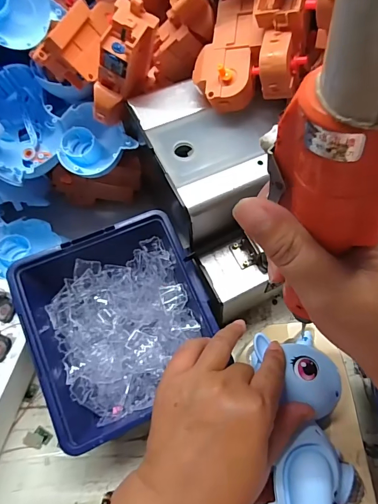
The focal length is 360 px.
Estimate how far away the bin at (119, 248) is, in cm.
32.4
